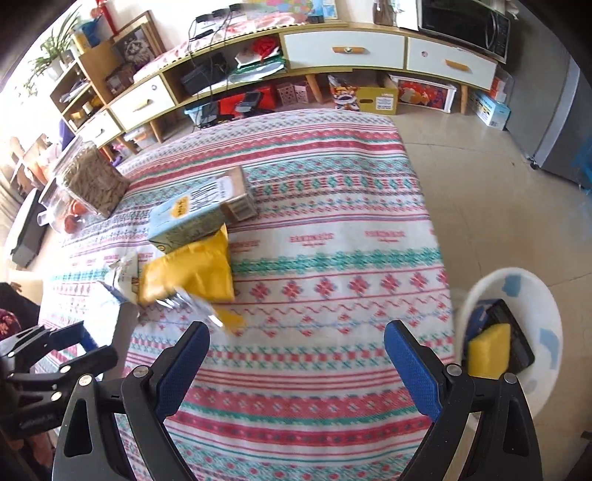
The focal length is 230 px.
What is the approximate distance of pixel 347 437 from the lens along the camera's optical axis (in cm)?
13.2

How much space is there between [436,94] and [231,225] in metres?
1.147

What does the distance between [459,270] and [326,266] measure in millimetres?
484

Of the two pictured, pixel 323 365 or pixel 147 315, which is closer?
pixel 323 365

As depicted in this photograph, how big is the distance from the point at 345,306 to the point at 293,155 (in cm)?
19.2

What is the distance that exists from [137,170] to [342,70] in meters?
0.850

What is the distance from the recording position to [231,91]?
79.1 cm

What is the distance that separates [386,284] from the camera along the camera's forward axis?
183 mm

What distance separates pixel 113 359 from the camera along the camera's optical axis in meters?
0.120

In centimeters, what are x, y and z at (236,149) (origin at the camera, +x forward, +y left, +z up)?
(29.2, 8.7, 16.0)

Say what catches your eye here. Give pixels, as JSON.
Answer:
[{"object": "white bin", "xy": [518, 292]}, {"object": "low cabinet", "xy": [333, 52]}]

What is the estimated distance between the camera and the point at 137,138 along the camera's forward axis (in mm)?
938

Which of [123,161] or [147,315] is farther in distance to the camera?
[123,161]

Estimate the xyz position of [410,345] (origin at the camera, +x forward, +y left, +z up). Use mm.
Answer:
(85, -49, -37)

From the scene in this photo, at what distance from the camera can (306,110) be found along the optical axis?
0.311 meters

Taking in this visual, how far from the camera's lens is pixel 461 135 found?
0.692 meters

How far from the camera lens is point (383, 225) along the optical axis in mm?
208

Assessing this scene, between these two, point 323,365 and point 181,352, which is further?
point 323,365
